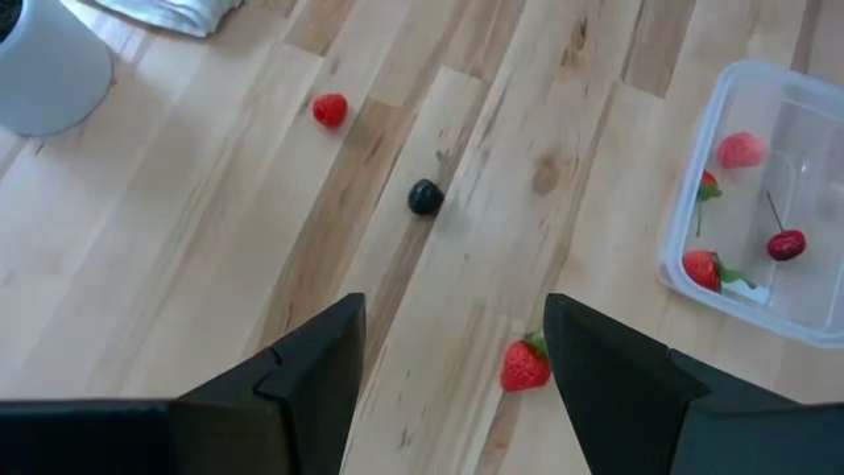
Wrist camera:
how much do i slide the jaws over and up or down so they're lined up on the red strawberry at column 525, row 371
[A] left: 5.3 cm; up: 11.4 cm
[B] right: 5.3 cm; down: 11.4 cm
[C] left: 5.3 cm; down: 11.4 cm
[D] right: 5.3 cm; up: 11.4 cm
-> B
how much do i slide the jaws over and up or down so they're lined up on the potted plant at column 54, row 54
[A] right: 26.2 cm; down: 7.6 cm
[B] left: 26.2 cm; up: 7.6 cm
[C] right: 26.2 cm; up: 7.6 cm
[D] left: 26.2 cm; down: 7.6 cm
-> B
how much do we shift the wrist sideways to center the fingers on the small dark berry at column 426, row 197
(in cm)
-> left: 1.0 cm
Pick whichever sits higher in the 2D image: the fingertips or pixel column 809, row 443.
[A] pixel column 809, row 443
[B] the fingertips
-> B
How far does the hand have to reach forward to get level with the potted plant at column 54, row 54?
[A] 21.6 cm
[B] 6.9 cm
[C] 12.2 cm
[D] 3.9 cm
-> A
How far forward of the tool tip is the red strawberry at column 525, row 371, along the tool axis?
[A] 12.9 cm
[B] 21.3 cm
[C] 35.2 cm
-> A
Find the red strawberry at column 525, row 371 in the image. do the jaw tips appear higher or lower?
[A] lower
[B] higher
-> B
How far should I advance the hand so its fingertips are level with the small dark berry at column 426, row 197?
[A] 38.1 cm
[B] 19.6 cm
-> B
